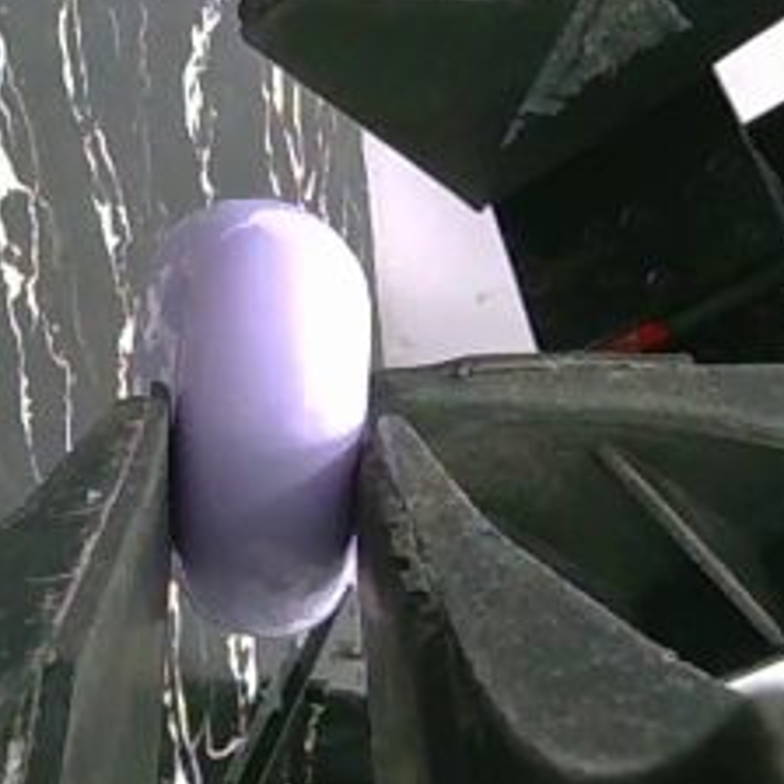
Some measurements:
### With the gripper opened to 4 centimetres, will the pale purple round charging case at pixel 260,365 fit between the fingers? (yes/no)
Yes.

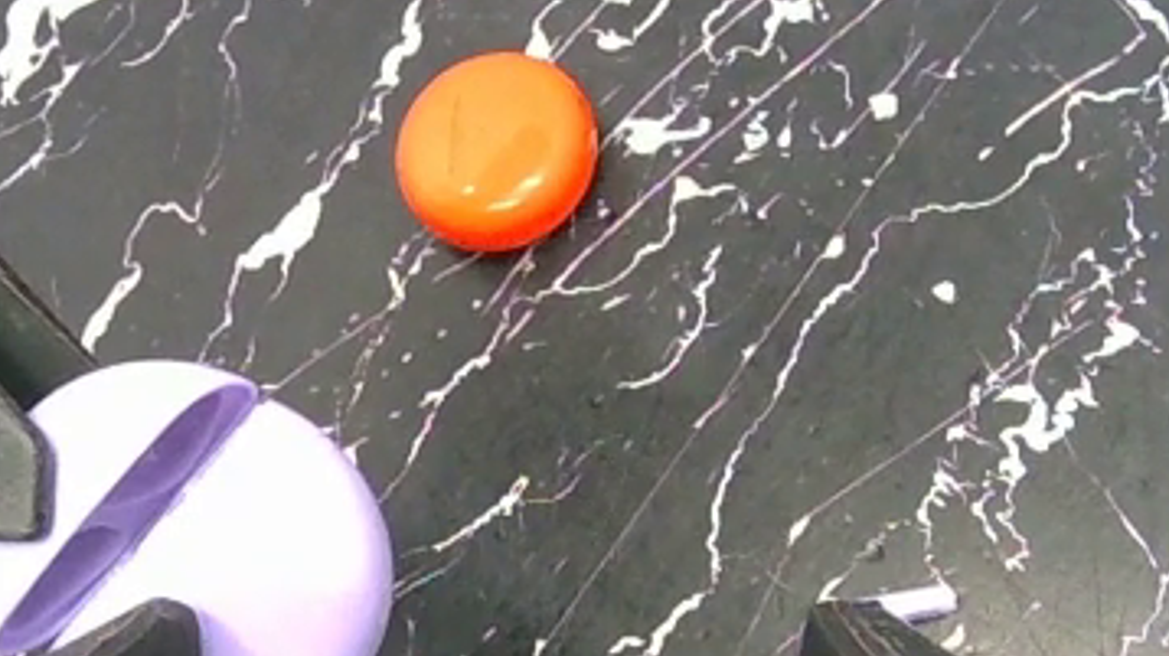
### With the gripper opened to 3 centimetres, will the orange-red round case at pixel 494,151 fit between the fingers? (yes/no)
No.

